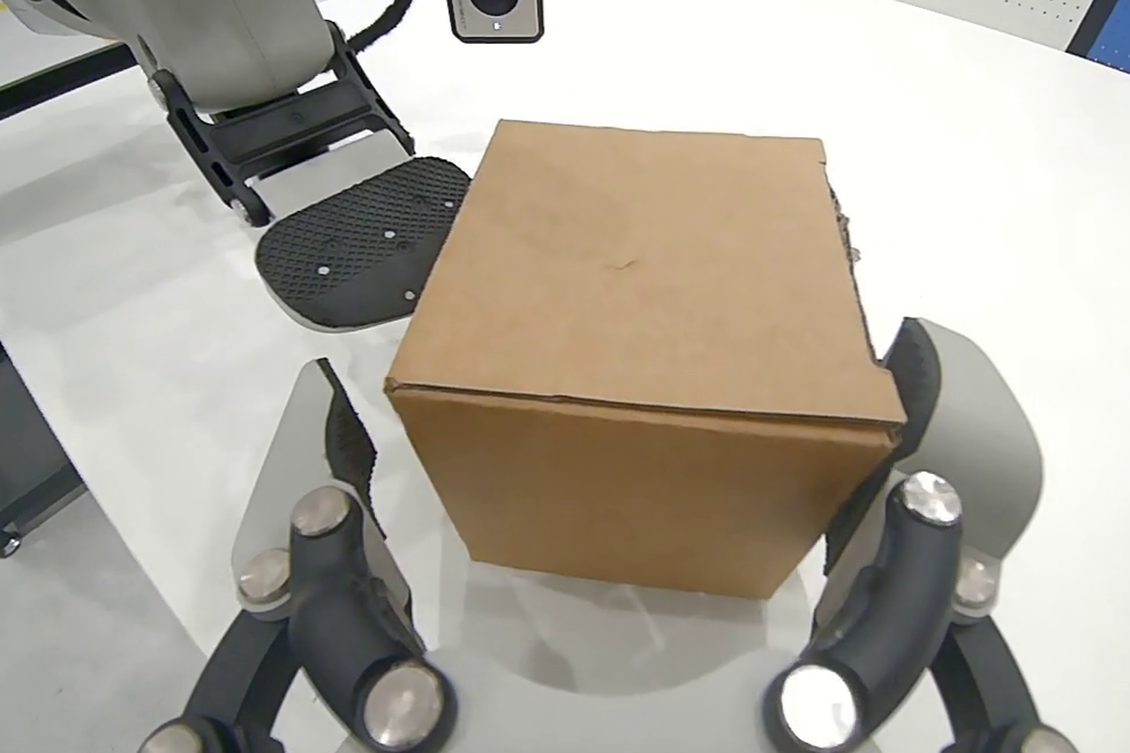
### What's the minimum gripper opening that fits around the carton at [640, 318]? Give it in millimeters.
80mm

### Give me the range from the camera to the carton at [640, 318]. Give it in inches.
3.8in

